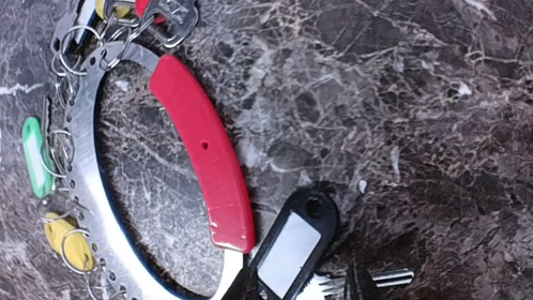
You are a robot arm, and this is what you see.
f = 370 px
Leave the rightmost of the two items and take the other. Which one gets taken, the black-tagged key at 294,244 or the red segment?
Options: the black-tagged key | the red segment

the red segment

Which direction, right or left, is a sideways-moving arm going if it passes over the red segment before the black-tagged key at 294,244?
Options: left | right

right

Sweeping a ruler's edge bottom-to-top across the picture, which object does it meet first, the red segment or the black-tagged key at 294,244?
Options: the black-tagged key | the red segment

the black-tagged key

